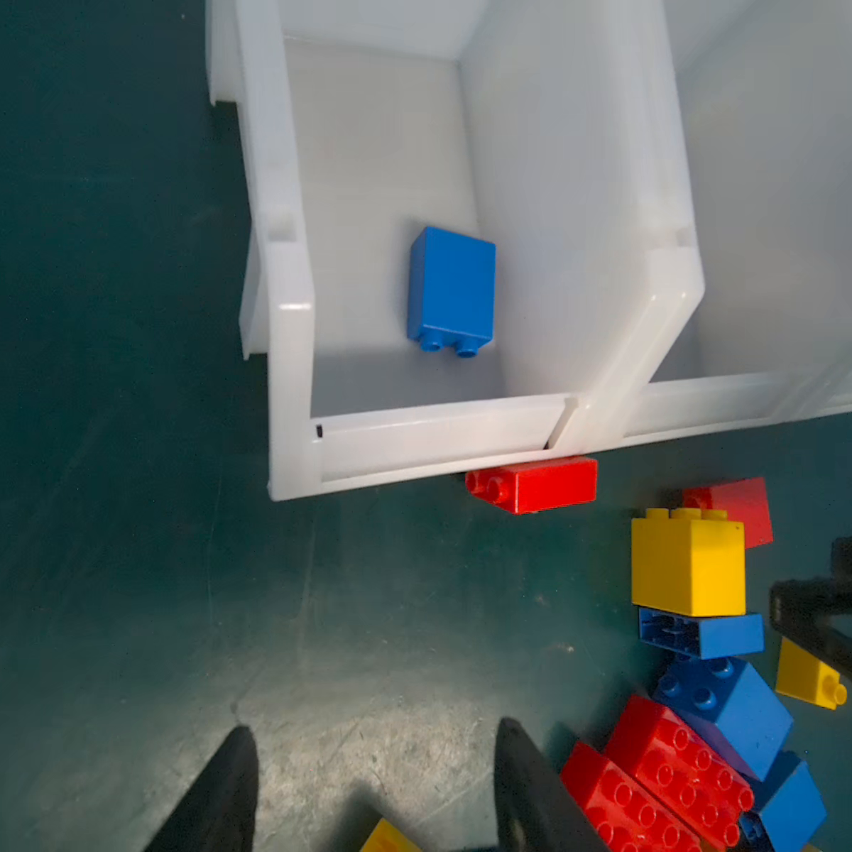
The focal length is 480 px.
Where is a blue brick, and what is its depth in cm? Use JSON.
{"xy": [449, 258], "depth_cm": 18.7}
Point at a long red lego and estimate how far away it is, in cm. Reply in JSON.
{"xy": [653, 747], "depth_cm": 20.7}
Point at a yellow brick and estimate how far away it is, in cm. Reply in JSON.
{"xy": [686, 542], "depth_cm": 20.6}
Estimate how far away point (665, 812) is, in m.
0.206
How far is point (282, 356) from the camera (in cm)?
11.4
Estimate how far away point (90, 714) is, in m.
0.155
